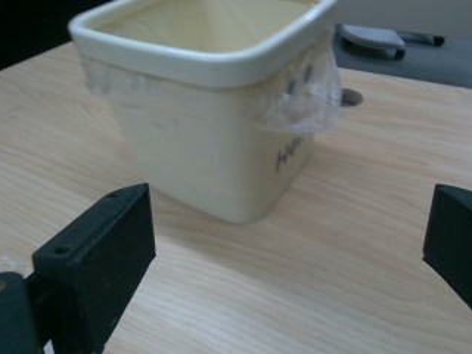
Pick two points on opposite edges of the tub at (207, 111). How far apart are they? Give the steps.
Real span ~ 17.8 cm
Edges: (112, 111), (339, 111)
Apparent span = 339 - 112 = 227 px
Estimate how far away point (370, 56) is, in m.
1.86
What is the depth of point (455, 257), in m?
0.08
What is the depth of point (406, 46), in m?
1.93
